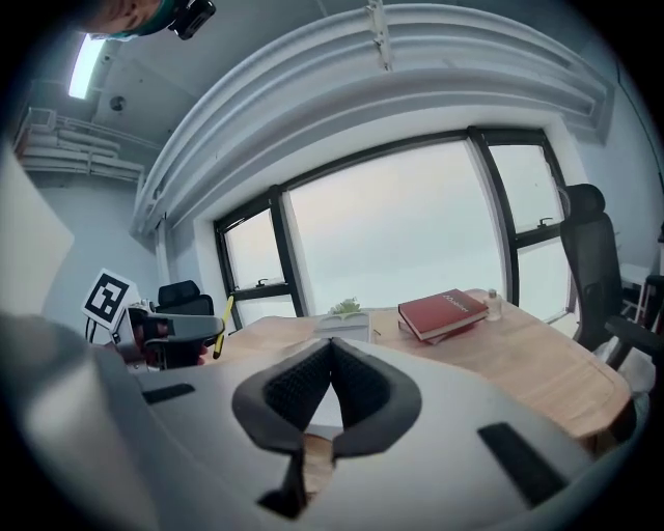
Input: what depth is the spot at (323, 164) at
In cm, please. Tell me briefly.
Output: I'd say 108.0 centimetres.
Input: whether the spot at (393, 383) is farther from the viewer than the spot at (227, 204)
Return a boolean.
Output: false
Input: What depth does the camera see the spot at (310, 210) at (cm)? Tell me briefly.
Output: About 121.6 centimetres.
